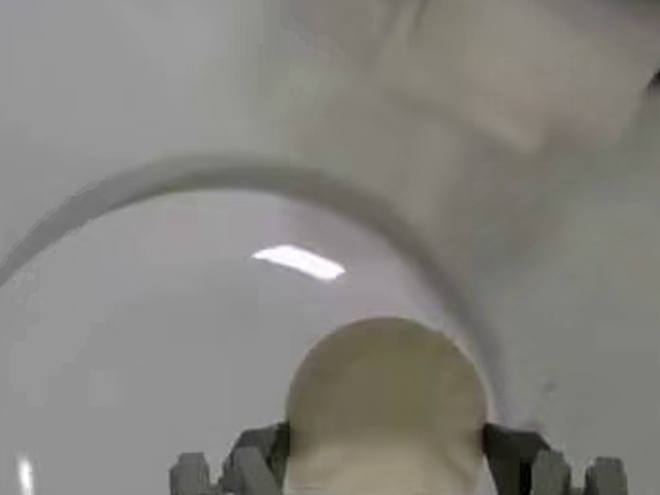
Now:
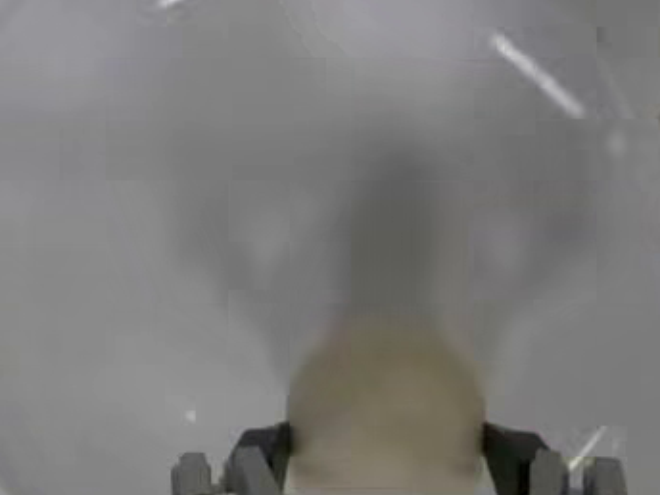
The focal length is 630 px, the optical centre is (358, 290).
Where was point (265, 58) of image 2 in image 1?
[222, 310]
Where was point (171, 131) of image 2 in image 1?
[135, 337]
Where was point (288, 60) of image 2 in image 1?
[237, 317]
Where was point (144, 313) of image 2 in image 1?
[64, 455]
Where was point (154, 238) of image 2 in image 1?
[93, 406]
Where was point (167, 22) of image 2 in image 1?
[163, 265]
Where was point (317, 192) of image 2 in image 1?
[222, 412]
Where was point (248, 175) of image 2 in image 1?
[178, 385]
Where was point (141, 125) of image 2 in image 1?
[115, 326]
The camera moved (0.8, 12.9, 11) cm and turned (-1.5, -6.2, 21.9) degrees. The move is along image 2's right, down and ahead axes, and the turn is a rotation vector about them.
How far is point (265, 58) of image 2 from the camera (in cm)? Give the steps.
Match in image 1: (222, 310)
Lens distortion: small
Corrected for the turn = (222, 310) rotated by (1.5, 6.2, -21.9) degrees = (304, 329)
Disparity in y = 329 - 58 = 271 px
Pixels from centre = 329 - 290 = 39 px
Depth = (focal length * move down - pixels from centre * move ahead) / disparity = (630 * 12.9 - 39 * 11) / 271 = (8127 - 429) / 271 = 7698 / 271 = 28.4 cm
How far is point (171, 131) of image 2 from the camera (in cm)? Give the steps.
Match in image 1: (135, 337)
Lens distortion: small
Corrected for the turn = (135, 337) rotated by (1.5, 6.2, -21.9) degrees = (237, 384)
Disparity in y = 384 - 131 = 253 px
Pixels from centre = 384 - 290 = 94 px
Depth = (focal length * move down - pixels from centre * move ahead) / disparity = (630 * 12.9 - 94 * 11) / 253 = (8127 - 1034) / 253 = 7093 / 253 = 28.0 cm
